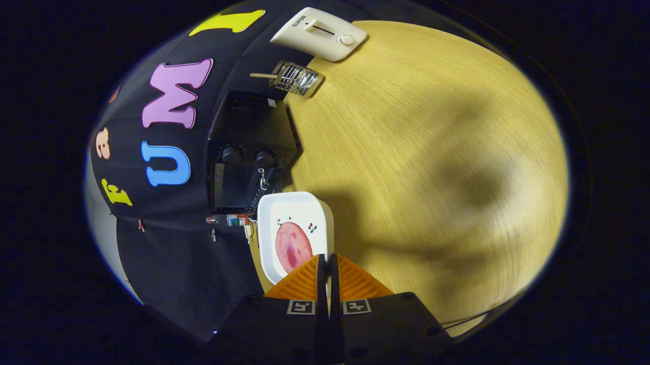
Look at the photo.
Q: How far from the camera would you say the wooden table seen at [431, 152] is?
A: Roughly 14.8 centimetres from the viewpoint.
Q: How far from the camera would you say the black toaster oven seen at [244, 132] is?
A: Roughly 25.8 centimetres from the viewpoint.
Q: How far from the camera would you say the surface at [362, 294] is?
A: Roughly 7.5 centimetres from the viewpoint.
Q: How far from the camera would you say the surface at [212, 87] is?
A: Roughly 37.4 centimetres from the viewpoint.
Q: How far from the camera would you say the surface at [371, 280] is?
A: Roughly 9.1 centimetres from the viewpoint.
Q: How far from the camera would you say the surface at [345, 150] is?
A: Roughly 24.1 centimetres from the viewpoint.
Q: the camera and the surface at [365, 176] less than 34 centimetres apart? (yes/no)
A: Yes
